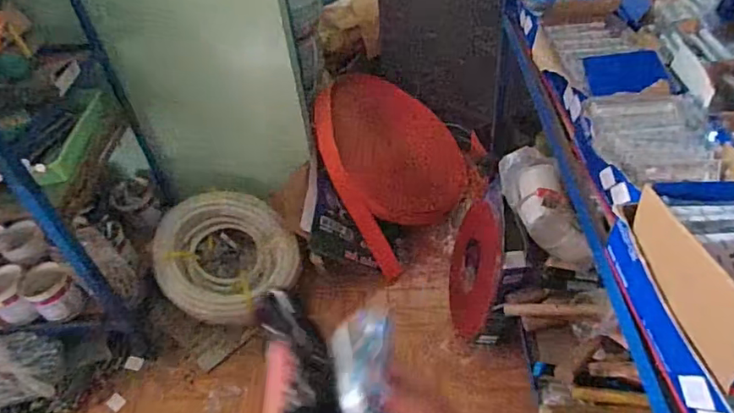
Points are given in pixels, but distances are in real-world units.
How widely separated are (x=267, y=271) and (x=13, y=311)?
2.151 ft

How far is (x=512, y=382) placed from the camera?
1.29m

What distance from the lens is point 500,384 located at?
129.5 cm

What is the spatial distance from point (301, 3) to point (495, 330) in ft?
3.64

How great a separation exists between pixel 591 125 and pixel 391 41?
136.4 centimetres

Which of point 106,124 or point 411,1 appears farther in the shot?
point 411,1

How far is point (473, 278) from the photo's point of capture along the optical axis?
1.41 m

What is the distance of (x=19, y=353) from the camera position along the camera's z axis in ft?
4.47

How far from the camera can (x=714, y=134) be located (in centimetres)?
71.3

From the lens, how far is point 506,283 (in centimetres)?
122.7

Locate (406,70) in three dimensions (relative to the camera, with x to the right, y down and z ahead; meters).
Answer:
(0.153, -0.529, 2.022)

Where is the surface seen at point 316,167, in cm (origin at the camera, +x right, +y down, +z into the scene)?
(-15.0, -11.7, 155.0)

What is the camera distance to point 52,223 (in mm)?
1094

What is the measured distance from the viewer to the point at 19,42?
3.543ft

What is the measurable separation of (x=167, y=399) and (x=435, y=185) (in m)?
0.99

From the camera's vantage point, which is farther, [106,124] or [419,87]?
[419,87]

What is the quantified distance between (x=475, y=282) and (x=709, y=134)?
757 mm

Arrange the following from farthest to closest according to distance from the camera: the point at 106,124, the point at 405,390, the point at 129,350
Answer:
1. the point at 129,350
2. the point at 106,124
3. the point at 405,390

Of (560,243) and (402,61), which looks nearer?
(560,243)

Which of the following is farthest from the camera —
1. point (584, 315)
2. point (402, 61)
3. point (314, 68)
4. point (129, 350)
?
point (402, 61)

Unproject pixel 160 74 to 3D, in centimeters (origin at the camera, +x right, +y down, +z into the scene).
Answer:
(-58.1, -37.0, 145.9)

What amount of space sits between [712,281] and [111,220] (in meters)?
1.44

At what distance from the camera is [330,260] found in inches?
59.17
